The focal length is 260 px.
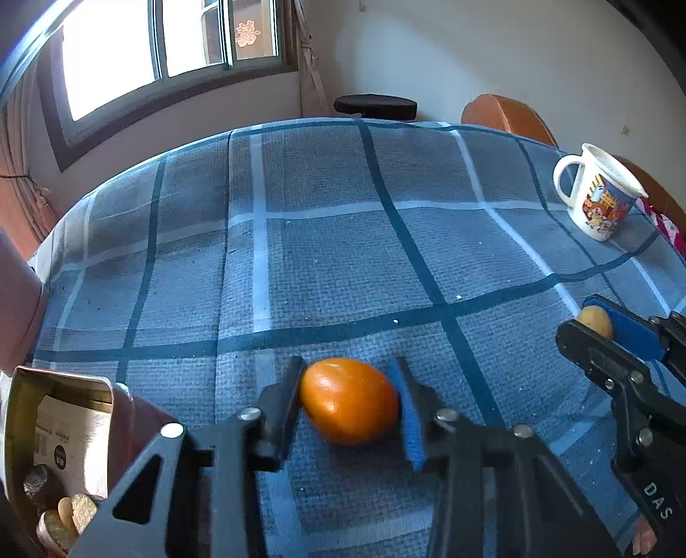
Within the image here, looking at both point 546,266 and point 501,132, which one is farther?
point 501,132

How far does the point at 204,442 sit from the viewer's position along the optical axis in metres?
0.065

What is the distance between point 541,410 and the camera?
104 mm

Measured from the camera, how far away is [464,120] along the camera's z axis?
57.48 inches

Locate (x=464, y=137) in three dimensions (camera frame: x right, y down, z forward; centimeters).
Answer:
(12.8, -17.0, 22.7)

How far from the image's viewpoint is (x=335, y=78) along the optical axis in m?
1.749

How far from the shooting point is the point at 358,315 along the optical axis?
146 millimetres

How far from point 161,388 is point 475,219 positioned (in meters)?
0.264

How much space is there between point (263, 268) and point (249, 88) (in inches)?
67.92

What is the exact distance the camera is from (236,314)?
145 millimetres

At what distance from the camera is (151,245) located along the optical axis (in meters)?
0.179

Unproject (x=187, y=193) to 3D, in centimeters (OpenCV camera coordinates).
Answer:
(-14.1, -9.2, 19.2)

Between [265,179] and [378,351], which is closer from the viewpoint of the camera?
[378,351]

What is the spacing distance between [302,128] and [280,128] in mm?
21

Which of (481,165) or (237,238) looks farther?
(481,165)

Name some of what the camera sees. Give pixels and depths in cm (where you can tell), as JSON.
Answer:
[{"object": "orange fruit", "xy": [348, 401], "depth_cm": 8.6}, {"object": "open metal tin", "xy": [60, 434]}, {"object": "blue plaid tablecloth", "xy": [343, 241], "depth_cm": 18.2}]

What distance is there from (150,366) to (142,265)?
10.0cm

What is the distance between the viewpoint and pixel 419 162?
0.222 metres
